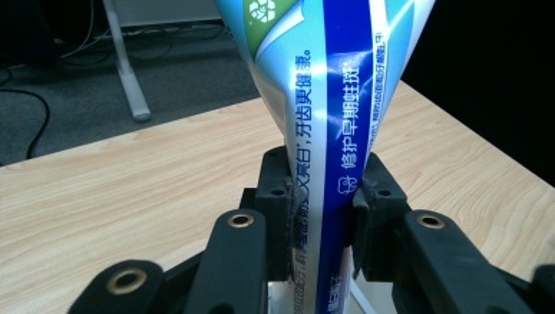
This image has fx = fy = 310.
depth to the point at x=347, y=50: 6.9 centimetres.
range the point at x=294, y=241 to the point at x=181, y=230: 26.0 centimetres.
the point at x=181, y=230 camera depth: 32.2 centimetres.
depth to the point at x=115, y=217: 32.4 centimetres.
